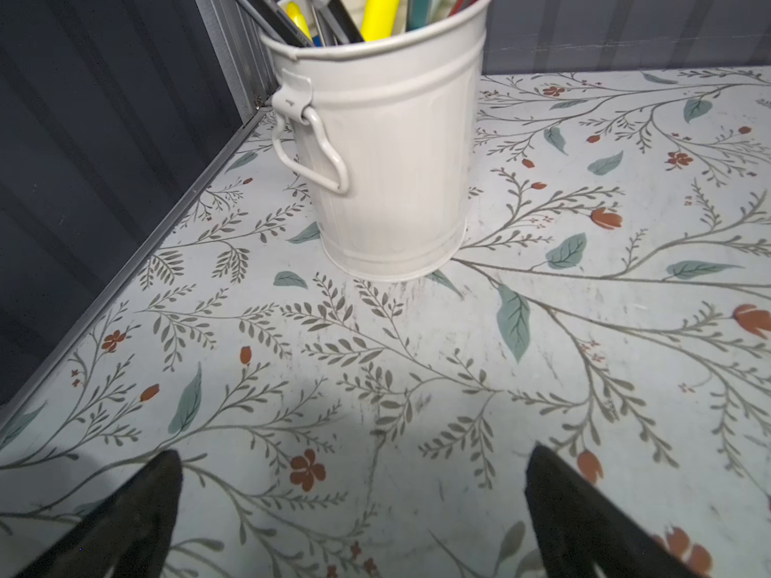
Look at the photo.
**If I wanted my jaws lined up with the yellow highlighter at x=377, y=0, how far would I slide sideways?**
Right by 1.2 cm.

**What depth would a depth sensor at the camera report for the yellow highlighter at x=377, y=0?
(1) 15.6 cm
(2) 8.5 cm**
1

**From the gripper's perspective, how far above or below its aim is the yellow highlighter at x=377, y=0?
(1) up by 11.8 cm
(2) down by 11.8 cm**
1

